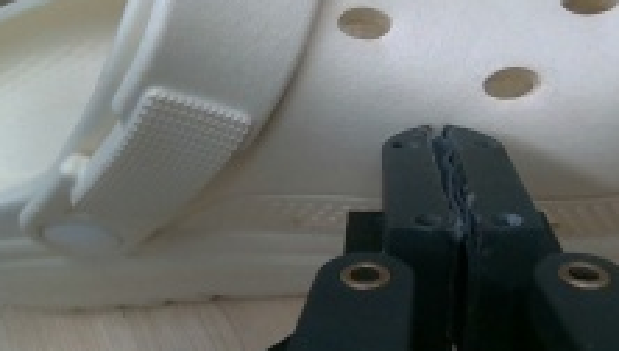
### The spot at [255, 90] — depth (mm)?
100 mm.

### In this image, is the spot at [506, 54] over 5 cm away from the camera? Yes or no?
Yes.

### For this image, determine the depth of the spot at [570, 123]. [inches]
3.8 in.

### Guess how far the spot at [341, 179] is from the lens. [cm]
11.7 cm.

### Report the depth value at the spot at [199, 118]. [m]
0.101 m.

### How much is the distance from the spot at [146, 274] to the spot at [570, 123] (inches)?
4.6 in.

